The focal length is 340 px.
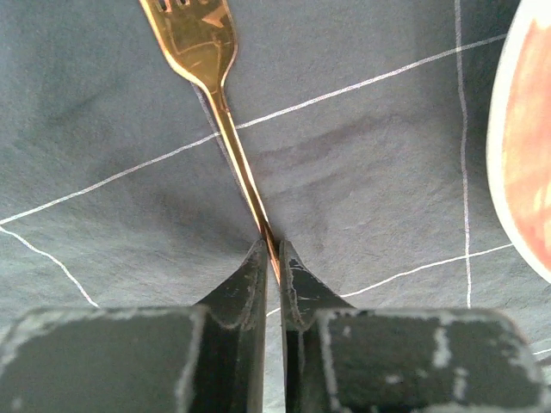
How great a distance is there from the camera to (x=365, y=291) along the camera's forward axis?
16.7cm

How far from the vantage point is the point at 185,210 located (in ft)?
0.437

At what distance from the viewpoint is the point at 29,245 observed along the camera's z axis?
0.135m

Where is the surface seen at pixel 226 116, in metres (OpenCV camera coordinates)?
(-0.018, -0.031, 0.116)

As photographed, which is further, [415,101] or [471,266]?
[471,266]

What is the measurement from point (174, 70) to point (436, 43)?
0.086 meters

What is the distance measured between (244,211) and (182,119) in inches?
1.70

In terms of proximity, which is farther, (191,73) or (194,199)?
(194,199)

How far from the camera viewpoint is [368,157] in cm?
12.9

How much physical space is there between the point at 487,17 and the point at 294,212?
0.093 metres

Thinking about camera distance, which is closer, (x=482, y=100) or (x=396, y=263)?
(x=482, y=100)

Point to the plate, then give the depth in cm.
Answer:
(525, 146), 10.6 cm

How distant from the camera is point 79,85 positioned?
0.107 m

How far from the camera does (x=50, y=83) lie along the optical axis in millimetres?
106

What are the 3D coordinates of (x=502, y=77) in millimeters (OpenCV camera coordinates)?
(62, -36, 91)

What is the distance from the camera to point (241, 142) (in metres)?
0.123

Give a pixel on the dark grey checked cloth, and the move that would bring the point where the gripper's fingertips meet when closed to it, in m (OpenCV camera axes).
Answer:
[103, 112], offset (-0.056, -0.050, -0.038)

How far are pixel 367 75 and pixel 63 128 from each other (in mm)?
105

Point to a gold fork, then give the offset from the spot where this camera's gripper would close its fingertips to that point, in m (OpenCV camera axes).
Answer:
(202, 43), offset (-0.021, -0.069, -0.047)

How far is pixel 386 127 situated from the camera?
12.3 centimetres
